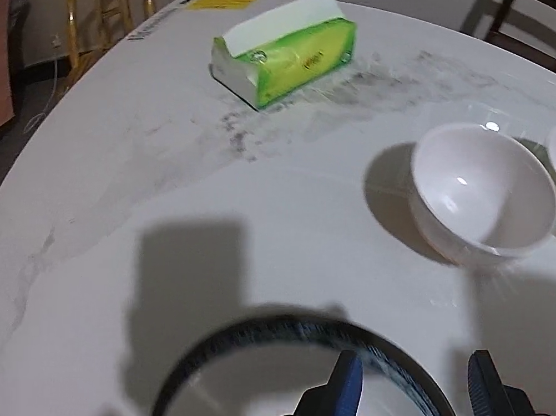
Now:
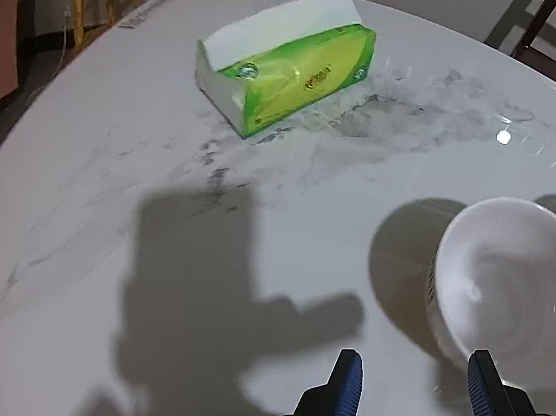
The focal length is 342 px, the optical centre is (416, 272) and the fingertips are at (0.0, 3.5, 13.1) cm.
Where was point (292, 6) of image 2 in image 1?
[288, 7]
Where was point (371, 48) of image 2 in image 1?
[353, 36]
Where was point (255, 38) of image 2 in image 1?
[262, 32]
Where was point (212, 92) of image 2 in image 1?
[227, 78]
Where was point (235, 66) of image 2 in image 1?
[248, 53]
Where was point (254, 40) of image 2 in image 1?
[261, 33]
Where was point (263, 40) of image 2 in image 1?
[269, 33]
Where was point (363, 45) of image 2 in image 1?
[347, 34]
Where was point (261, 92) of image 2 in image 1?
[271, 72]
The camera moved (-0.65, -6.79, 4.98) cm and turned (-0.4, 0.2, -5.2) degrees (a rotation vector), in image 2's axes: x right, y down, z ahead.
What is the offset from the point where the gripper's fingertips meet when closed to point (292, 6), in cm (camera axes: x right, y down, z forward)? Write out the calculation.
Same point in image 1: (288, 7)
Lens distortion: too large to triangulate
Depth by eye ≈ 18.8 cm
Right of the camera ≈ -9.4 cm
Down from the camera ≈ -20.3 cm
From the fingertips = (right, down, depth) - fingertips = (-9.4, -20.3, 18.8) - (0.0, 3.5, 13.1) = (-9.4, -23.8, 5.7) cm
Is that point where the fingertips would close? no
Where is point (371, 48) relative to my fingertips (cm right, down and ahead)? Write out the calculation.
Same point in image 1: (353, 36)
Lens distortion: too large to triangulate
Depth by eye ≈ 24.7 cm
Right of the camera ≈ -3.9 cm
Down from the camera ≈ -19.4 cm
From the fingertips = (right, down, depth) - fingertips = (-3.9, -19.4, 24.7) - (0.0, 3.5, 13.1) = (-3.9, -22.9, 11.6) cm
Is that point where the fingertips would close? no
